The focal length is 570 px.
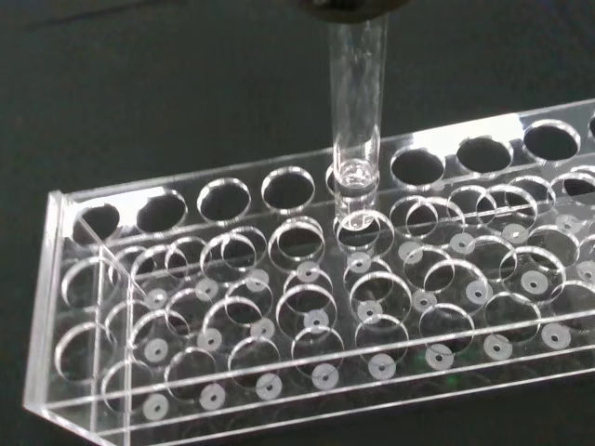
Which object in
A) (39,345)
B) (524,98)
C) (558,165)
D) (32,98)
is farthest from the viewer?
(32,98)

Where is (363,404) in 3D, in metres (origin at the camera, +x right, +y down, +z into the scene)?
(0.026, 0.073, 0.230)

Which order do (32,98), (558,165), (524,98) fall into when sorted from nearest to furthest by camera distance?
(558,165) → (524,98) → (32,98)

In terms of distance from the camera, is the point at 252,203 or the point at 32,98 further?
the point at 32,98

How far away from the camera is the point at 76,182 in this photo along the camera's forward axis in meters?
0.312

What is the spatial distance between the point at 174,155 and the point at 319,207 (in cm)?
13.7

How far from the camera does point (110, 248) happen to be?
20.9 centimetres

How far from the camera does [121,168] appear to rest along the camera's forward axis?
31.5 centimetres

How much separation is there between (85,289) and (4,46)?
0.261 meters

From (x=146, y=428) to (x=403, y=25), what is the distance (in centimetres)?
26.8

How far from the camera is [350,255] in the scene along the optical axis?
0.674 ft

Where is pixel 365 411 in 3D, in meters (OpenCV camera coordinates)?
(0.026, 0.076, 0.230)

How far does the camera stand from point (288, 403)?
23.3 centimetres

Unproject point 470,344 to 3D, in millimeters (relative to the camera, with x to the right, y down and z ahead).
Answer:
(68, 48, 229)

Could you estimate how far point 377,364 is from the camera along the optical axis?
0.751 feet

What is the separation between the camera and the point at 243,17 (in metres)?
0.372

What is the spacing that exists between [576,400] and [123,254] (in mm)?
182

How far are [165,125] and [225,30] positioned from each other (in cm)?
8.4

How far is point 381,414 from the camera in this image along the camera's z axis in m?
0.228

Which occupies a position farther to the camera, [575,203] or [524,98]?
[524,98]

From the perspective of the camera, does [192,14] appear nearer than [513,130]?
No

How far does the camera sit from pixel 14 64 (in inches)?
14.69

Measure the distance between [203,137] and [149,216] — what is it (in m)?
0.079
